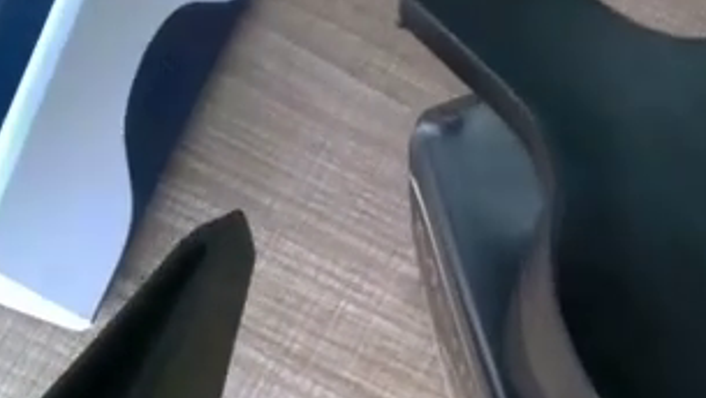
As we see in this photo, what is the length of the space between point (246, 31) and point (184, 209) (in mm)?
47

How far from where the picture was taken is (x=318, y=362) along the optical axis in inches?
6.73

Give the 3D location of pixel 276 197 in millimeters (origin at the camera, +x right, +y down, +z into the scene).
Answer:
(-17, 0, 183)

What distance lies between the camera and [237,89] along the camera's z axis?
192 mm

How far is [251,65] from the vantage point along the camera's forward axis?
0.193 m

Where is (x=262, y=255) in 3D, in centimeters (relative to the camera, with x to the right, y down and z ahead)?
(-2.0, 1.4, 18.0)

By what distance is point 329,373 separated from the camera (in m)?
0.170

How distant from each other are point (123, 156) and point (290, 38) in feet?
0.172

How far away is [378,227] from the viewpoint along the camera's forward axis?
0.179 metres

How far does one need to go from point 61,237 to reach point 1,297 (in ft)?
0.081

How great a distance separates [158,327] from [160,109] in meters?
0.087

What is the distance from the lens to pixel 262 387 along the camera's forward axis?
0.560 ft

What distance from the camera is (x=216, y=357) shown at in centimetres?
11.0

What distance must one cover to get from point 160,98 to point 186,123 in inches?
0.74

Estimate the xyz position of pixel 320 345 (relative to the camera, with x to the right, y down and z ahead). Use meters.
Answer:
(-0.007, 0.034, 0.172)

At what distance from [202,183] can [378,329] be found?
2.15 inches

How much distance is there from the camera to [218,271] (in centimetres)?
11.2

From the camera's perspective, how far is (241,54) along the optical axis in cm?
19.4
